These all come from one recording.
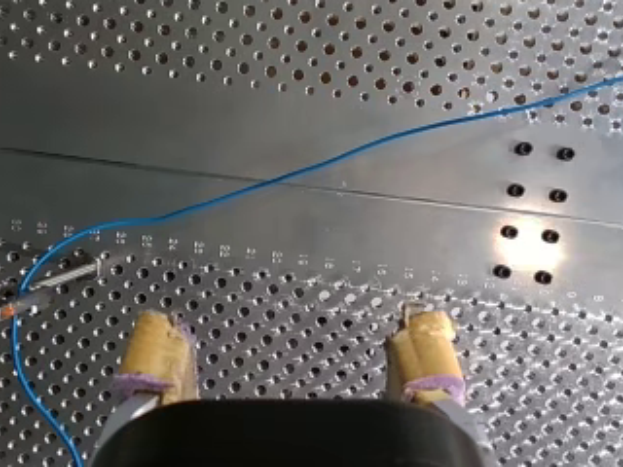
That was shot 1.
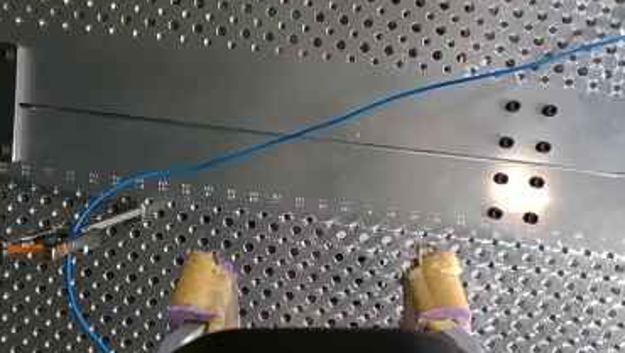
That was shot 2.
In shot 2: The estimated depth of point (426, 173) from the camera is 43 centimetres.
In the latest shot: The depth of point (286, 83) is 43 centimetres.
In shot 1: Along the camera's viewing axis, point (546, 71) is 43 centimetres out.
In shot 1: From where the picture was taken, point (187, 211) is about 43 centimetres away.
